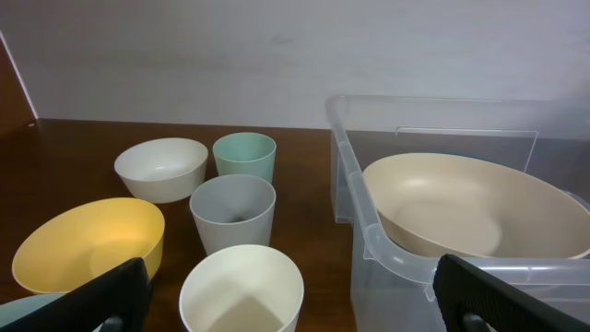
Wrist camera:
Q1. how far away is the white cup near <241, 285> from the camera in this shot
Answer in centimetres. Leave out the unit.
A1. 23.1

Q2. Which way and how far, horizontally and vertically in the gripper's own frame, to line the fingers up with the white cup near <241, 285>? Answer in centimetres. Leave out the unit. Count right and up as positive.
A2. (-4.1, -11.2)

